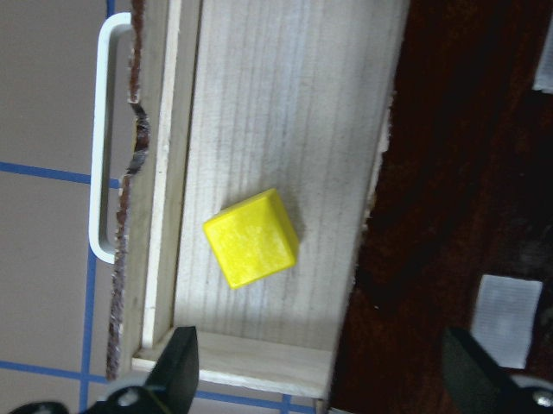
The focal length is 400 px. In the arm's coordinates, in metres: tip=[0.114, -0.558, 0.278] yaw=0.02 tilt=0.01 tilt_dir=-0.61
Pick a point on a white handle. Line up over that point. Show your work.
White handle: at (117, 23)
Spot straight below the gripper: (301, 216)
Gap right in the image: about -0.114 m
Gap up in the image: about 0.132 m
Image right, in the arm's axes = (cos(yaw), sin(yaw)) = (cos(0.02), sin(0.02)) = (1.000, 0.020)
Image up, in the arm's axes = (-sin(yaw), cos(yaw)) = (-0.020, 1.000)
Move = gap right * image right + gap up * image up = -0.114 * (1.000, 0.020) + 0.132 * (-0.020, 1.000) = (-0.117, 0.130) m
New position = tip + move = (0.114, -0.558) + (-0.117, 0.130) = (-0.003, -0.428) m
Length of the move = sqrt((-0.117)^2 + 0.130^2) = 0.175 m
Lined up to begin with (within 0.02 m)? 0.175 >= 0.02, so no
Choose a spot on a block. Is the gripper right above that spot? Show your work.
Block: at (252, 237)
Spot straight below the gripper: (301, 216)
Gap right in the image: about -0.032 m
Gap up in the image: about -0.002 m
Image right, in the arm's axes = (cos(yaw), sin(yaw)) = (cos(0.02), sin(0.02)) = (1.000, 0.020)
Image up, in the arm's axes = (-sin(yaw), cos(yaw)) = (-0.020, 1.000)
Move = gap right * image right + gap up * image up = -0.032 * (1.000, 0.020) + (-0.002) * (-0.020, 1.000) = (-0.032, -0.003) m
New position = tip + move = (0.114, -0.558) + (-0.032, -0.003) = (0.082, -0.561) m
Length of the move = sqrt((-0.032)^2 + (-0.003)^2) = 0.032 m
Lined up (within 0.02 m)? 0.032 >= 0.02, so no
